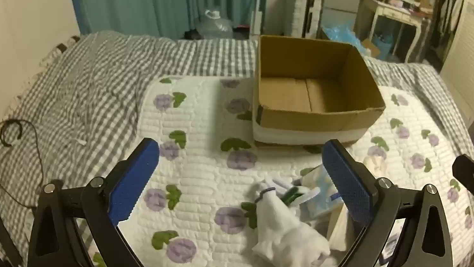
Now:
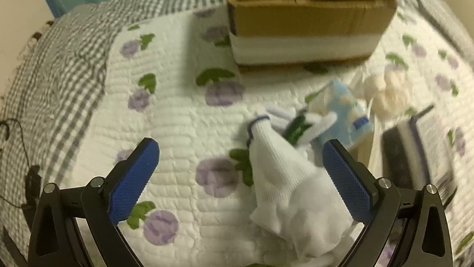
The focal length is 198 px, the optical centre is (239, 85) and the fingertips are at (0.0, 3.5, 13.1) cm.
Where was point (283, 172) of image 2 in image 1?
[279, 222]
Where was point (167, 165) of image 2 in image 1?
[192, 207]
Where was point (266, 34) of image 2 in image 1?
[281, 127]
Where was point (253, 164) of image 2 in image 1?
[258, 215]
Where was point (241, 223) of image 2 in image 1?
[245, 252]
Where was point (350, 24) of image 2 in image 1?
[343, 123]
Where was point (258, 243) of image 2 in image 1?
[255, 266]
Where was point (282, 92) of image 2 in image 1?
[285, 165]
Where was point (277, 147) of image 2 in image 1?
[277, 207]
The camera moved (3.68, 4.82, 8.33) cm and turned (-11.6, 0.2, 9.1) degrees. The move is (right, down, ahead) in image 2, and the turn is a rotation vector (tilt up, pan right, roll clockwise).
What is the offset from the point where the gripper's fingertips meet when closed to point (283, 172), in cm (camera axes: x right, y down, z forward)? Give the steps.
Match in image 1: (279, 222)
Lens distortion: too large to triangulate
Depth: about 14.7 cm
Right of the camera: about 3.6 cm
Down from the camera: about 7.1 cm
From the fingertips = (right, down, depth) - fingertips = (3.6, 7.1, 14.7) - (0.0, 3.5, 13.1) = (3.6, 3.6, 1.6) cm
Between the fingers? no
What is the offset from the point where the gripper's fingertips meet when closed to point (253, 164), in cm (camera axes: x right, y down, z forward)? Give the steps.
Match in image 1: (258, 215)
Lens distortion: too large to triangulate
Depth: about 17.4 cm
Right of the camera: about 1.3 cm
Down from the camera: about 7.4 cm
From the fingertips = (right, down, depth) - fingertips = (1.3, 7.4, 17.4) - (0.0, 3.5, 13.1) = (1.3, 3.9, 4.3) cm
Between the fingers? no
